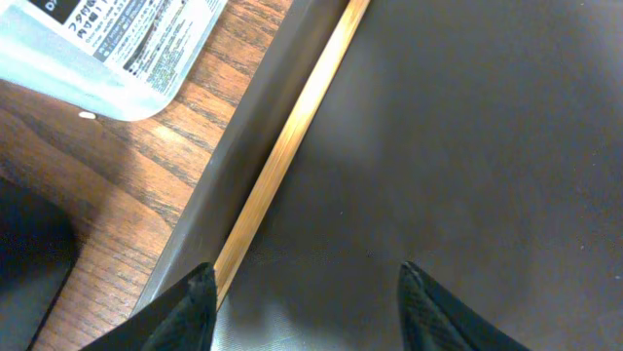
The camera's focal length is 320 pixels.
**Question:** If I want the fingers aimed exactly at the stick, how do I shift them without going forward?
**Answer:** Depth aside, aligning with the stick needs a move of 0.6 cm right and 5.8 cm up.

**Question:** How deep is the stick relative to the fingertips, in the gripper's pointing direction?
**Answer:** Along the tool axis, the stick sits beyond the tool tip by 5.4 cm.

